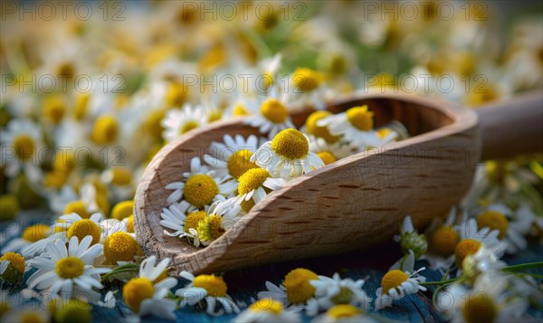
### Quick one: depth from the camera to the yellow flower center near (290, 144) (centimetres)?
Roughly 24.2 cm from the viewpoint.

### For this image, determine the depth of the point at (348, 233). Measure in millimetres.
About 245 mm from the camera.

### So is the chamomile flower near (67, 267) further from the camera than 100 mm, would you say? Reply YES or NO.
YES

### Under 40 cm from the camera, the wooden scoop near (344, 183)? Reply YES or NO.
YES

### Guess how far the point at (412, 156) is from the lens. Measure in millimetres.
246 mm or so.

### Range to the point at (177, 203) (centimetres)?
Depth: 24.8 cm.

